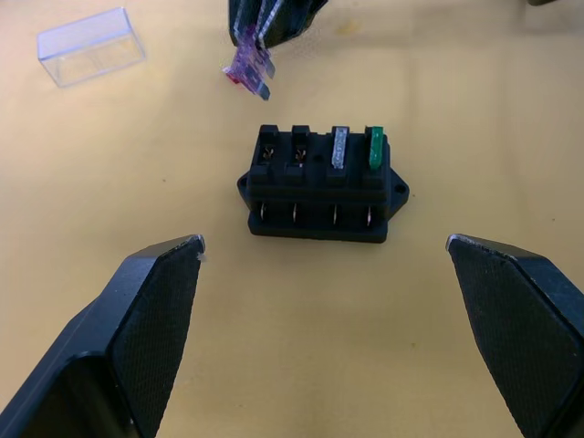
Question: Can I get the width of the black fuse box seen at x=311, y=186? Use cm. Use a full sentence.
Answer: For the black fuse box seen at x=311, y=186, the width is 4.5 cm.

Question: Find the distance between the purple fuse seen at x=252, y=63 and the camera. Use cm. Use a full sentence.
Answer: In camera coordinates, the purple fuse seen at x=252, y=63 has a depth of 14.8 cm.

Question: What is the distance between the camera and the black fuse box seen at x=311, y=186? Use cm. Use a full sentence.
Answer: The black fuse box seen at x=311, y=186 sits 14.3 cm from the camera.

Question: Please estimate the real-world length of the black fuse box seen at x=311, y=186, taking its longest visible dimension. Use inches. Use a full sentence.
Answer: The estimated length of the black fuse box seen at x=311, y=186 is 3.1 in.

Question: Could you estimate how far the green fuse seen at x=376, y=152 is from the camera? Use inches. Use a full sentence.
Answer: In this image, the depth of the green fuse seen at x=376, y=152 is roughly 5.4 in.

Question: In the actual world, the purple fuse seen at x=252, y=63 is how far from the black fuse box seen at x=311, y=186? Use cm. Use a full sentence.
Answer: The estimated distance from the black fuse box seen at x=311, y=186 to the purple fuse seen at x=252, y=63 is 5.7 cm.

